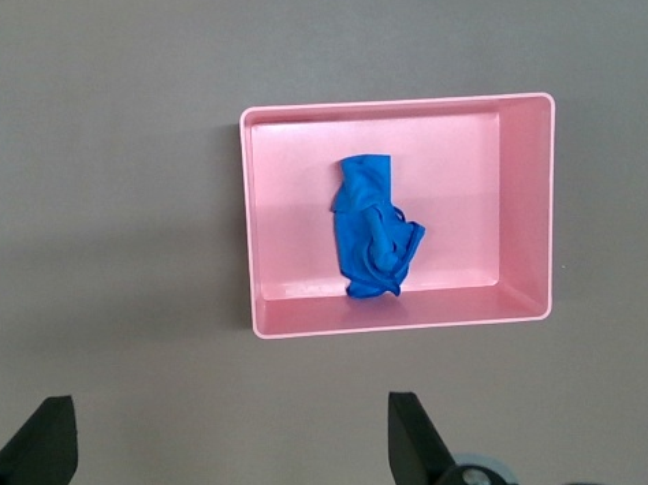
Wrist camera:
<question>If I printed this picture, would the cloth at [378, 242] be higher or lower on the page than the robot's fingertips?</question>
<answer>Higher.</answer>
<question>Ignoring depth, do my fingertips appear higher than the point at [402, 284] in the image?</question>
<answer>No.</answer>
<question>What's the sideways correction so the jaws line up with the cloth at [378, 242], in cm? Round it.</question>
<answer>Right: 13cm.</answer>
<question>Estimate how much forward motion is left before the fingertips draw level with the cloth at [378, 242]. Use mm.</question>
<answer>408mm.</answer>
